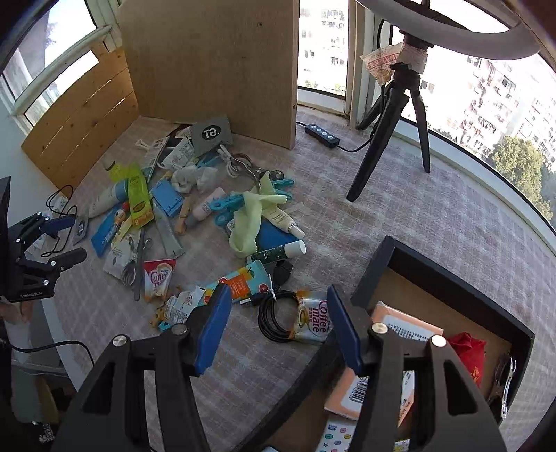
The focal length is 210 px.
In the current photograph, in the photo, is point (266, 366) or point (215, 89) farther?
point (215, 89)

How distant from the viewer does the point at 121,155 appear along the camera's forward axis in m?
0.430

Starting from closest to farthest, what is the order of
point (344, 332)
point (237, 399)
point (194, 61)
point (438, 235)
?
point (344, 332) < point (237, 399) < point (438, 235) < point (194, 61)

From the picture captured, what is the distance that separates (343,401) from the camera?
138 mm

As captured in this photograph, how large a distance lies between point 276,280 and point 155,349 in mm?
181

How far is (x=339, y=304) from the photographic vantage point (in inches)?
3.78

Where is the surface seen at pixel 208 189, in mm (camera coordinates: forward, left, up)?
(318, 110, 66)

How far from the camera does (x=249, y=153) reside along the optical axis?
0.345 m

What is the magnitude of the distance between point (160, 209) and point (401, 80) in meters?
0.378

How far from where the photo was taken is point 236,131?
369mm

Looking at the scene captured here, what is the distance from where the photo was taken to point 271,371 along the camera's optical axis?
0.663 ft

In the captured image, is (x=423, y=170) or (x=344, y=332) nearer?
(x=344, y=332)

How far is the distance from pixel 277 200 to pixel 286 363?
0.640ft

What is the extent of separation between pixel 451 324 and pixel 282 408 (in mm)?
223

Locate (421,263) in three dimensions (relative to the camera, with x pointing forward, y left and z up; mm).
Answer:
(188, -150, -33)

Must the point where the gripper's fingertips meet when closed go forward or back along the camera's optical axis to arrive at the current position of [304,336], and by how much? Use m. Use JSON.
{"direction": "forward", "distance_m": 0.074}

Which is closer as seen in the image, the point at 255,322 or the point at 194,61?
the point at 255,322

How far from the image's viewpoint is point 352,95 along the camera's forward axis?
29.2 centimetres

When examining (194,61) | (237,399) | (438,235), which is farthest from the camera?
(194,61)

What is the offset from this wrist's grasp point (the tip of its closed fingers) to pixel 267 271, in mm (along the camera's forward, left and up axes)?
(120, 15, -10)

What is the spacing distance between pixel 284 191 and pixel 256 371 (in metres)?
0.237

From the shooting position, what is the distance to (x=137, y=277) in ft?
0.806

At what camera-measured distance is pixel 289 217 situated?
0.259 meters

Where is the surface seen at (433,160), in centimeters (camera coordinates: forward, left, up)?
(29.7, -27.9, 13.0)

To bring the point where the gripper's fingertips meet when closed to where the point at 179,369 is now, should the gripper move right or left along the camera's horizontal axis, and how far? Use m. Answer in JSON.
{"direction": "left", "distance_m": 0.034}

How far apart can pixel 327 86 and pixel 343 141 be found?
0.479ft

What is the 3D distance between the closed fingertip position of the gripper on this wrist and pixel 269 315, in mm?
112
